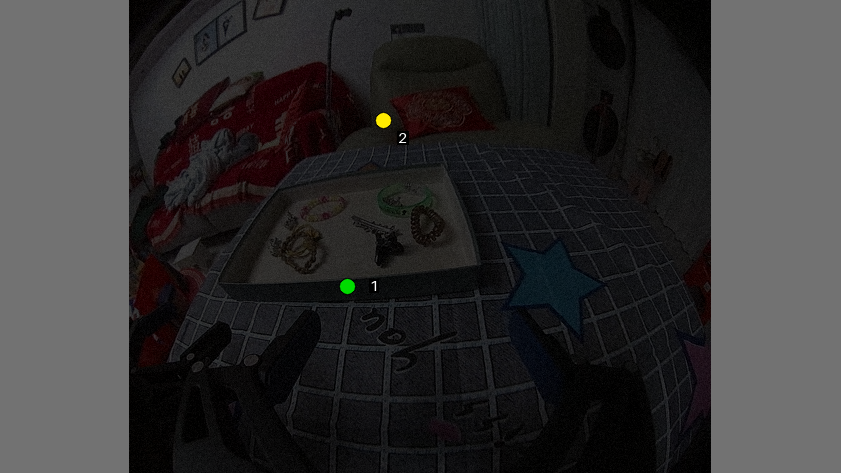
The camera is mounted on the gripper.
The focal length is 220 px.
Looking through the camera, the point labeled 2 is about 105.5 centimetres away.
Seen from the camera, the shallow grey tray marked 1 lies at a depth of 18.5 centimetres.
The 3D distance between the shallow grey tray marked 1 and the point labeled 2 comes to 113.5 centimetres.
